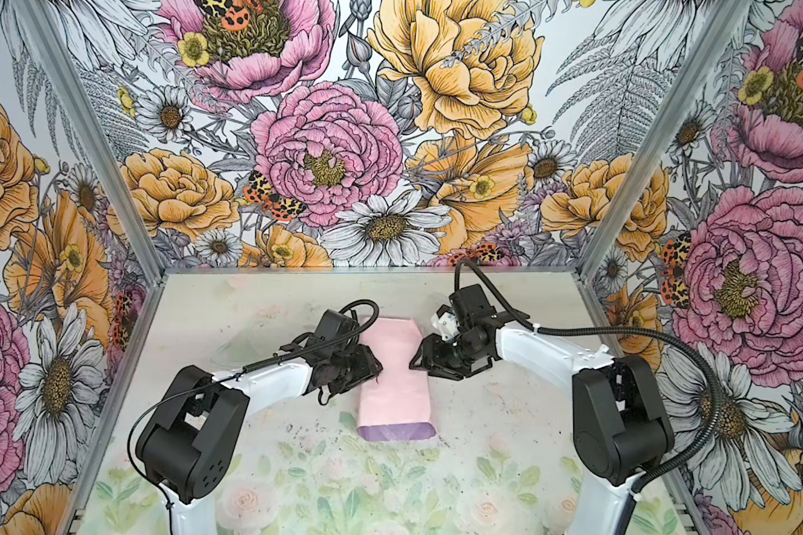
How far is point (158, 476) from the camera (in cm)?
52.0
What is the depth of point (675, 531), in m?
0.82
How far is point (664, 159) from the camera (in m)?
0.99
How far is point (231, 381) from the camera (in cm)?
55.5
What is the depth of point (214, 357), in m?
1.07
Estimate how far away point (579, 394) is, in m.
0.53
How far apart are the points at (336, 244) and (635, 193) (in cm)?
73.7
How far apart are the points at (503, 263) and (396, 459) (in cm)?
67.6
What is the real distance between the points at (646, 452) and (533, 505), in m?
0.38
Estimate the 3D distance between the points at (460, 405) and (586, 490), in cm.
39.6
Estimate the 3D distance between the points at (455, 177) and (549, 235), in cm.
33.3
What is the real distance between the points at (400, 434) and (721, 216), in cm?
73.2
